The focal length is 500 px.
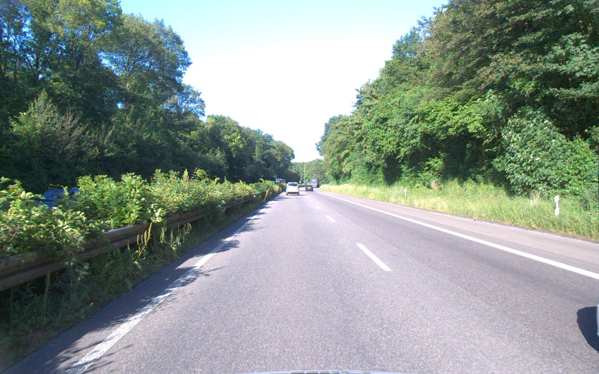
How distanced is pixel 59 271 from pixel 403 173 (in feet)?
164

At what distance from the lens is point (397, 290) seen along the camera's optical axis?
7.22 metres

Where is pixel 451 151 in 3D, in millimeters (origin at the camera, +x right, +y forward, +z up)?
(11364, 38889, 2371)

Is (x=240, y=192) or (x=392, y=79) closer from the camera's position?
(x=240, y=192)

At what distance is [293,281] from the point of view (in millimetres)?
7859

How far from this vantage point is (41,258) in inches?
224

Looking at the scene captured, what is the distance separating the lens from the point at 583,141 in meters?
21.2

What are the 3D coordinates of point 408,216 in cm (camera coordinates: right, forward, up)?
(489, 2366, -146)

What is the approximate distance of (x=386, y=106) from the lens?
2139 inches

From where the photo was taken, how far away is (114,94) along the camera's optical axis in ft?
239

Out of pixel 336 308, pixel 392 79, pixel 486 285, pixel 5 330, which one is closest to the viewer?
pixel 5 330

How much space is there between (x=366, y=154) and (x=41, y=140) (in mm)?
41659

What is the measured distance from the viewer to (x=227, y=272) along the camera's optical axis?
28.4 feet

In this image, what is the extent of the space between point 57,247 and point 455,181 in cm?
3391

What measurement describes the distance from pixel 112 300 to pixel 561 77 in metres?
21.7

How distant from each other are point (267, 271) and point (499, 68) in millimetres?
17988

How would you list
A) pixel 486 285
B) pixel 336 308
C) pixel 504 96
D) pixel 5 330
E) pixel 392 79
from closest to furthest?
pixel 5 330 → pixel 336 308 → pixel 486 285 → pixel 504 96 → pixel 392 79

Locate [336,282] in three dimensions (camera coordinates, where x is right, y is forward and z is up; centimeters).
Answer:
(51, 791, -148)

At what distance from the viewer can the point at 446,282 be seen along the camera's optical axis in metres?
7.97

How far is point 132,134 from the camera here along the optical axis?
5944 centimetres

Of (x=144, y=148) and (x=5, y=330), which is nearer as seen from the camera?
(x=5, y=330)

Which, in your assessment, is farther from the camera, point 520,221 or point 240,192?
point 240,192

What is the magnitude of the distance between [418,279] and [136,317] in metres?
4.38
